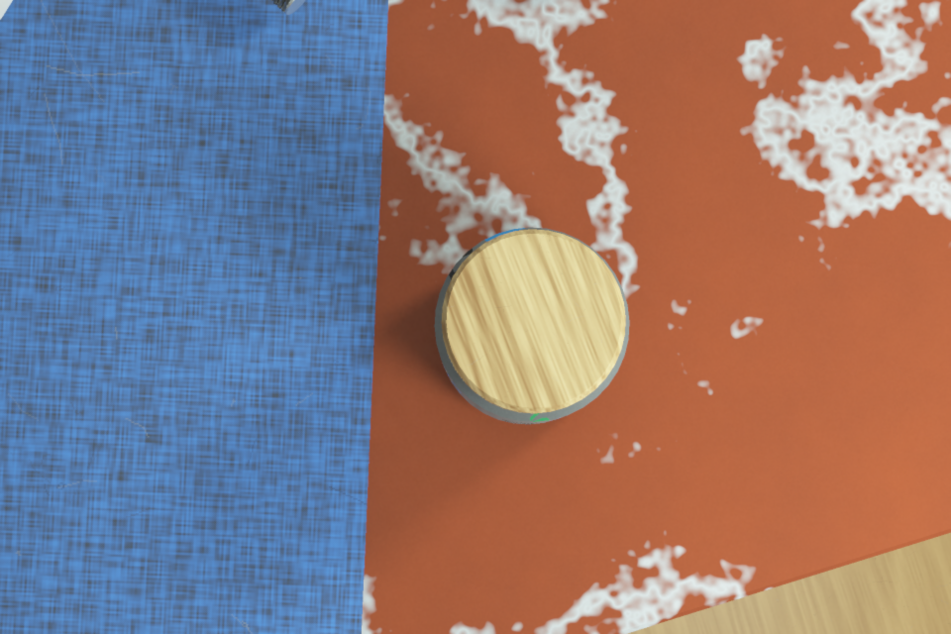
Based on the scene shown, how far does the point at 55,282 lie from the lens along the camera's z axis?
0.751 meters

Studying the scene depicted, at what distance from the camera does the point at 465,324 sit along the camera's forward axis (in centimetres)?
65.2

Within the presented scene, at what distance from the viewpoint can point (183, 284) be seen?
0.751 metres

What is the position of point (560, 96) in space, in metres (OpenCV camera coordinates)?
(0.039, -0.102, 0.759)

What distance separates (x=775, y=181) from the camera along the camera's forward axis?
2.479 feet

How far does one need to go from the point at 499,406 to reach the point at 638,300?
12.2cm

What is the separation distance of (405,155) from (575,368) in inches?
6.25

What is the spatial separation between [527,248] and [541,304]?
0.023 metres

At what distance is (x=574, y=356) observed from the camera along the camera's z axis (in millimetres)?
651

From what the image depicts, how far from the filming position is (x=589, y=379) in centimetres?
65.0

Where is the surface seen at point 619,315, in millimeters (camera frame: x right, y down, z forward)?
(57, -1, 653)

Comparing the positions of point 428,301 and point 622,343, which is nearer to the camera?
point 622,343

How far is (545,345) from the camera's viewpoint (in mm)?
652

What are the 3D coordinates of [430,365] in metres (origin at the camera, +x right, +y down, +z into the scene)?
(-0.020, 0.022, 0.749)

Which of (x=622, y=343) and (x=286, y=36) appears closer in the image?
(x=622, y=343)

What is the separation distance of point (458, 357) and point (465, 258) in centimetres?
4.6

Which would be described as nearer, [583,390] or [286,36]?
[583,390]

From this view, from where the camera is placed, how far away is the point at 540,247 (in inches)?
25.77

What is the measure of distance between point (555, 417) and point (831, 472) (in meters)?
0.152

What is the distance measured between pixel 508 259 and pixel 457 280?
0.87 inches

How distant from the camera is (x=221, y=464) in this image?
0.744m
